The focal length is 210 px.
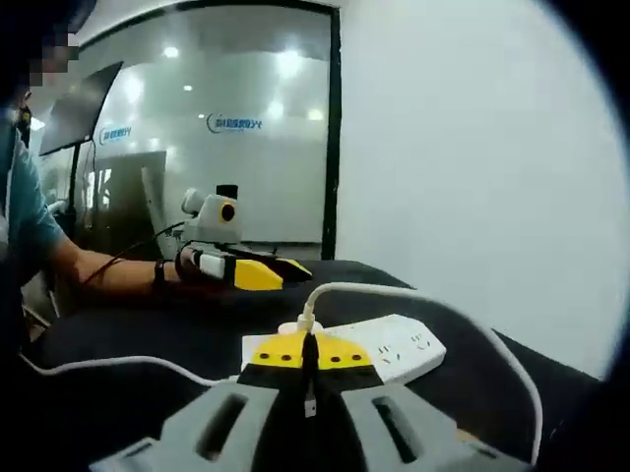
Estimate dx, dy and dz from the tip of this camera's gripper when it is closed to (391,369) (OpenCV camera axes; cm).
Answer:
(6.0, 7.0, 2.4)

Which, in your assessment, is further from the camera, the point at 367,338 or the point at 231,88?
the point at 231,88

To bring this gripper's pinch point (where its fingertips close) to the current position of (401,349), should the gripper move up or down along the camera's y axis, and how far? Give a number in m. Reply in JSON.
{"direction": "down", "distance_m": 0.064}

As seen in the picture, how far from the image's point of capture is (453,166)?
33.2 centimetres

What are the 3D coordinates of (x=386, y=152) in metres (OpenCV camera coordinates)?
(0.213, -0.238, 0.553)

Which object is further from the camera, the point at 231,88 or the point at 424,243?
the point at 231,88

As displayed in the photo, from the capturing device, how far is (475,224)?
288 millimetres

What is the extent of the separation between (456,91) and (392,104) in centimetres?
24.3

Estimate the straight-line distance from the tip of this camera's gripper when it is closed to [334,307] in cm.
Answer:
22.9

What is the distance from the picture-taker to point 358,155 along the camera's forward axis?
27.95 inches

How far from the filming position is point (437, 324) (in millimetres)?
271

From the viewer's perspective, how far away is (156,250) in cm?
75.5

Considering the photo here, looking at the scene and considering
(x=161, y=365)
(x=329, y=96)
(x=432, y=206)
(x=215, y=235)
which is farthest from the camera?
(x=329, y=96)

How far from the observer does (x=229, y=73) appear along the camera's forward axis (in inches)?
27.57

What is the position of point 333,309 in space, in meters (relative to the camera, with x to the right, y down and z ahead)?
(0.033, 0.129, 0.338)

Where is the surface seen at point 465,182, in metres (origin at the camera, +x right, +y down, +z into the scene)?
(0.285, -0.097, 0.308)

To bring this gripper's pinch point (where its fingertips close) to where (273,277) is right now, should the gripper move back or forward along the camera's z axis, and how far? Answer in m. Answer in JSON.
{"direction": "forward", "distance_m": 0.069}

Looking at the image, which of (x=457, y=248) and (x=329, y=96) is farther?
(x=329, y=96)

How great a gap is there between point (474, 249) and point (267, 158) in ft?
2.655

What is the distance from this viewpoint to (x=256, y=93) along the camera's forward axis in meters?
0.760

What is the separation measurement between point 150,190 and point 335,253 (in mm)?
897

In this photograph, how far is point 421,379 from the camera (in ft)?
0.517

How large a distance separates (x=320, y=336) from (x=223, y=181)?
84.5 cm

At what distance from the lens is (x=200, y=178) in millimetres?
769

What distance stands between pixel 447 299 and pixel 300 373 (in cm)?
39.9

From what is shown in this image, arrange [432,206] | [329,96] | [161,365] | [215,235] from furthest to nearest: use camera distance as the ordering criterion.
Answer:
[329,96], [432,206], [215,235], [161,365]

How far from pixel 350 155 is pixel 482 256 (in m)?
0.624
